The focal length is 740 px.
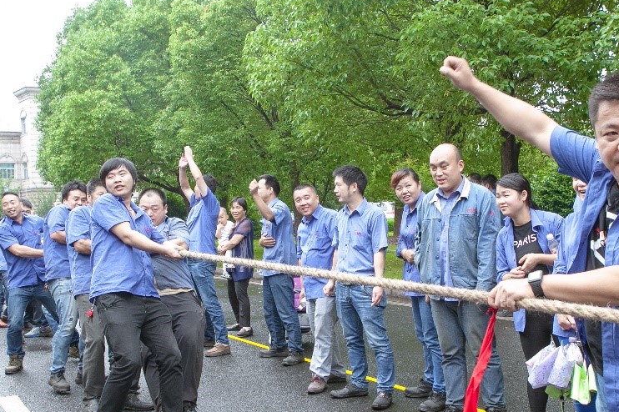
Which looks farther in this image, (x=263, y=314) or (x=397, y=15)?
(x=397, y=15)

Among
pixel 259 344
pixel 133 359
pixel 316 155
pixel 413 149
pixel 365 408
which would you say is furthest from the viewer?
pixel 316 155

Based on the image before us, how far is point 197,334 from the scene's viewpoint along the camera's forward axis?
597 centimetres

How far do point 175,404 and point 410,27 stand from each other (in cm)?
887

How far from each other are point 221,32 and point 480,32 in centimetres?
1363

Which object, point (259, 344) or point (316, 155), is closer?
point (259, 344)

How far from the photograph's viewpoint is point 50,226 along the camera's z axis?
7.76 meters

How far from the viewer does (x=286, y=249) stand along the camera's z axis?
29.8 feet

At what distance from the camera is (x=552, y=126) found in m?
2.68

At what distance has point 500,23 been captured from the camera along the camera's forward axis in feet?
38.8

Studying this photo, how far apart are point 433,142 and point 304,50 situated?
3.45m

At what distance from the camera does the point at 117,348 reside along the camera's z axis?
519 cm

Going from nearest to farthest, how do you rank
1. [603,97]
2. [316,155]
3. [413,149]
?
1. [603,97]
2. [413,149]
3. [316,155]

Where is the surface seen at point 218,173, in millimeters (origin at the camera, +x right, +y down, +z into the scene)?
(-2984, -1062, 24542)

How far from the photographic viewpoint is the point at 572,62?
1181 cm

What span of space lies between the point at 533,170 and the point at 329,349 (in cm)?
1863

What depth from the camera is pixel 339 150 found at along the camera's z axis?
18060 mm

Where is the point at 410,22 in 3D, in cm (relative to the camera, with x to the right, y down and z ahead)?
(205, -370, 1501)

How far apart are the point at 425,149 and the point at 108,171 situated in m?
13.7

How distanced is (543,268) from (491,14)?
333 inches

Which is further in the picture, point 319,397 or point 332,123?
point 332,123

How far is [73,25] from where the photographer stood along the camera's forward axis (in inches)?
1619

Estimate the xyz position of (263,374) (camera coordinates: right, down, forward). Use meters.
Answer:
(-0.49, 1.77, 7.81)
